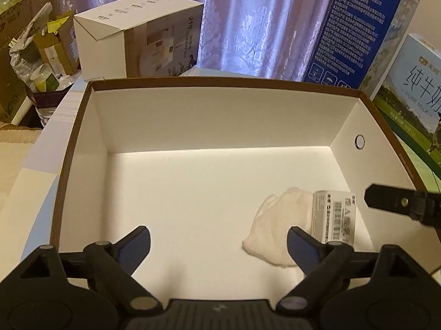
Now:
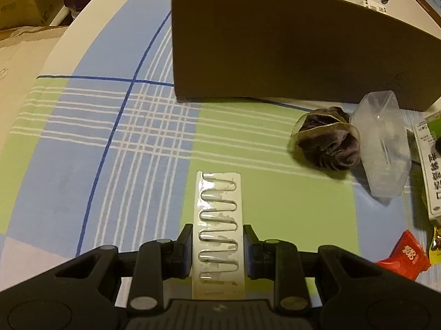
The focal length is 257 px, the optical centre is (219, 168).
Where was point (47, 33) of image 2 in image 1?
[8, 135]
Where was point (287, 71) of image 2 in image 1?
out of view
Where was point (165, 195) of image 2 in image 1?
out of view
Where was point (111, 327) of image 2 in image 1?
on the gripper
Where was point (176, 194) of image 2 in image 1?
out of view
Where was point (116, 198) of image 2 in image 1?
out of view
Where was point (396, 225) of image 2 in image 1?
out of view
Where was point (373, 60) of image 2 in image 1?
hidden
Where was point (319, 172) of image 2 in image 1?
out of view
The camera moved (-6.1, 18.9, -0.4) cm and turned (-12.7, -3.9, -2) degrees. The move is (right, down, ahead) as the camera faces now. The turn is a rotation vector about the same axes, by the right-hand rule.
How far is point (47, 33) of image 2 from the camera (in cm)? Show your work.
Same point in image 1: (8, 135)
Lens distortion: too large to triangulate
Depth ≈ 64.5 cm
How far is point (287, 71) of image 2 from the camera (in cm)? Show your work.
Same point in image 1: out of view, so can't triangulate
Depth ≈ 20.3 cm
